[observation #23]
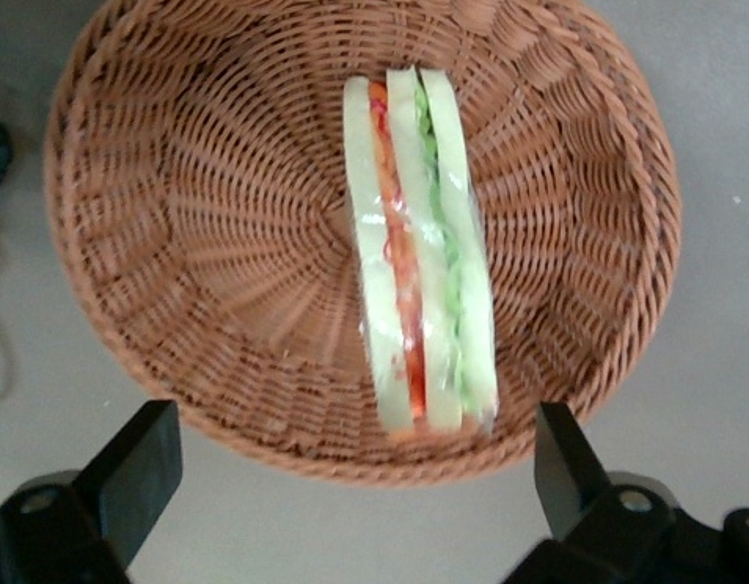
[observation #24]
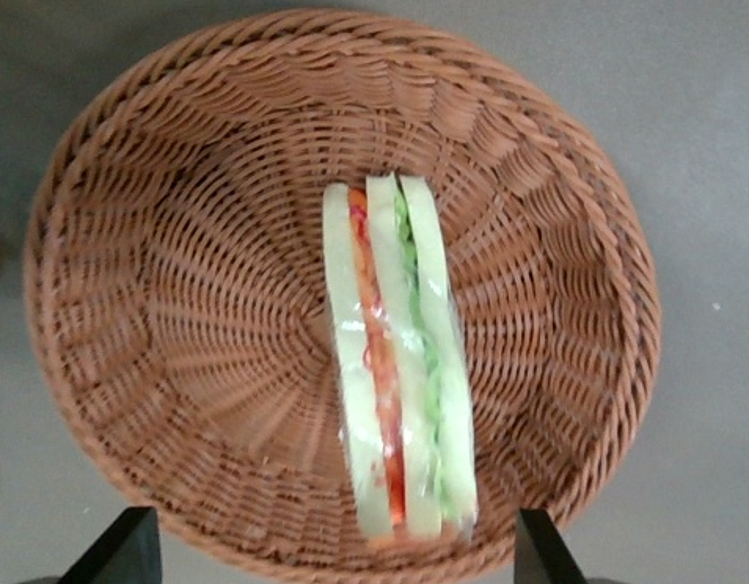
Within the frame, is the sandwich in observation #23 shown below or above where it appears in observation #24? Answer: above
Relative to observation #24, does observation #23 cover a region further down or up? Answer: down
